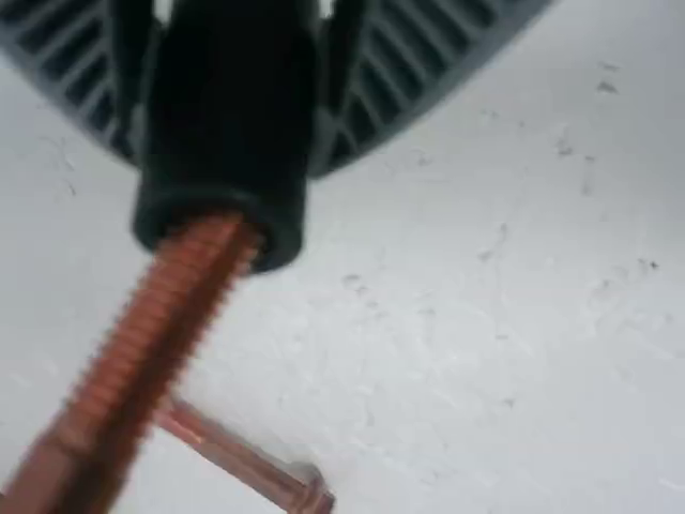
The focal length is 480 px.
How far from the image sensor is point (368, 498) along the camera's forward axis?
0.680 feet

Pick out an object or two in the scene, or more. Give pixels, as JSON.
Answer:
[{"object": "black sleeve", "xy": [219, 150]}]
